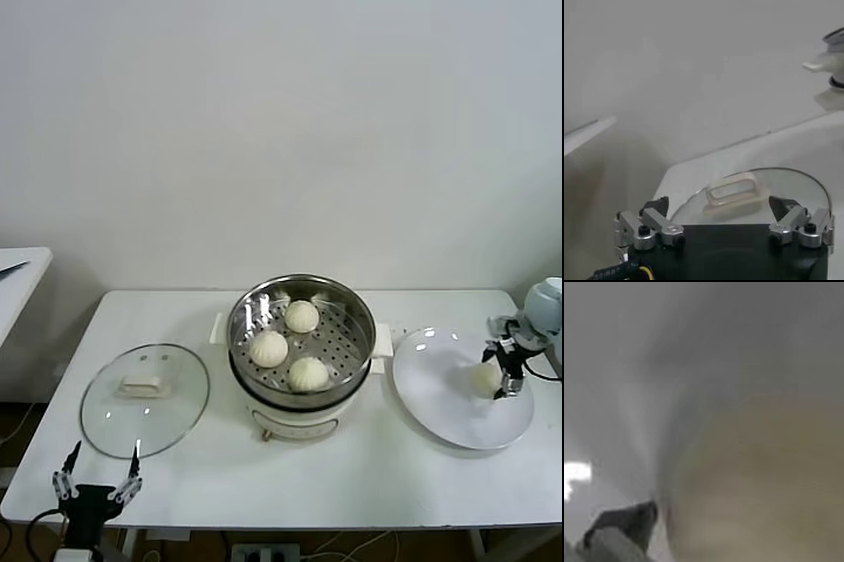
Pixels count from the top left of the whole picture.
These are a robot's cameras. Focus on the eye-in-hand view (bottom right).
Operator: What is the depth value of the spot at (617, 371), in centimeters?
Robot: It's 23.3 centimeters away.
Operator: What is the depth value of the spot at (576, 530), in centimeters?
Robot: It's 24.1 centimeters away.
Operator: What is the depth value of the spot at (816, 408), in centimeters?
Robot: It's 24.3 centimeters away.
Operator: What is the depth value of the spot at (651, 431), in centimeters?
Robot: It's 23.7 centimeters away.
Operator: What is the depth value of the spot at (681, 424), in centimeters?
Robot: It's 23.7 centimeters away.
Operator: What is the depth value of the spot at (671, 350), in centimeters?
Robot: It's 23.3 centimeters away.
